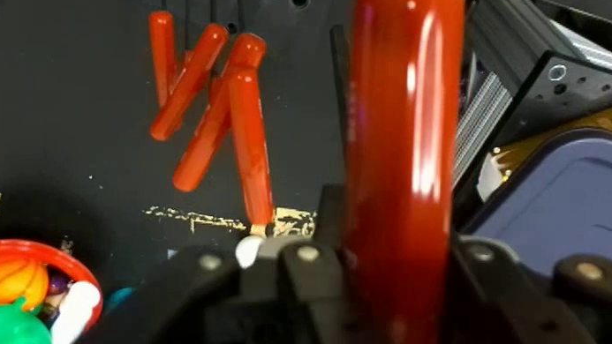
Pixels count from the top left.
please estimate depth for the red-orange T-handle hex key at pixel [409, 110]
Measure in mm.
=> 123 mm from the camera.
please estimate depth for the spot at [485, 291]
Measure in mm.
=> 114 mm from the camera.
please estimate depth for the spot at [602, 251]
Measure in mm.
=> 611 mm from the camera.
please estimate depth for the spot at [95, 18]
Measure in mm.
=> 547 mm from the camera.
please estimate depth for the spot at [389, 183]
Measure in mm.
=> 127 mm from the camera.
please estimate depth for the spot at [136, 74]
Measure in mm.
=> 588 mm from the camera.
